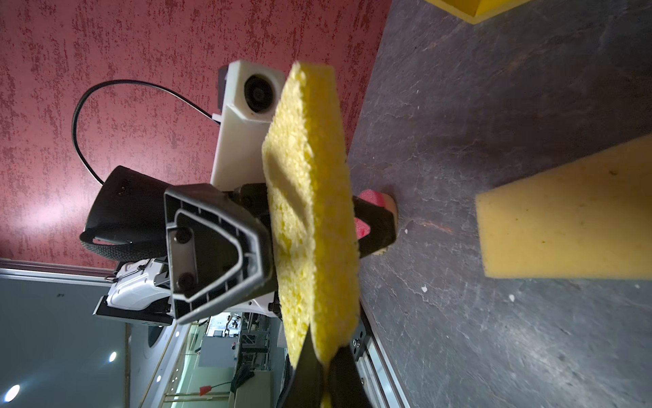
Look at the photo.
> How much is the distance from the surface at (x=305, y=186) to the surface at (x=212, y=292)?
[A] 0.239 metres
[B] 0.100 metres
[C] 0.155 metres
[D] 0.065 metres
[D]
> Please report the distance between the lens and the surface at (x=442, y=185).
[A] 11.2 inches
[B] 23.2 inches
[A]
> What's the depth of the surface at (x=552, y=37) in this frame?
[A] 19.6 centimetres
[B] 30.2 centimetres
[A]
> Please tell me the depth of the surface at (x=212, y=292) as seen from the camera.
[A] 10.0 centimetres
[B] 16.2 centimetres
[A]
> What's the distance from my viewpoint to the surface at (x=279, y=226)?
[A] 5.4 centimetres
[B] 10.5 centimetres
[B]
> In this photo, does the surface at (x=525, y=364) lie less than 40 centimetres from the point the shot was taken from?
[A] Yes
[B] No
[A]
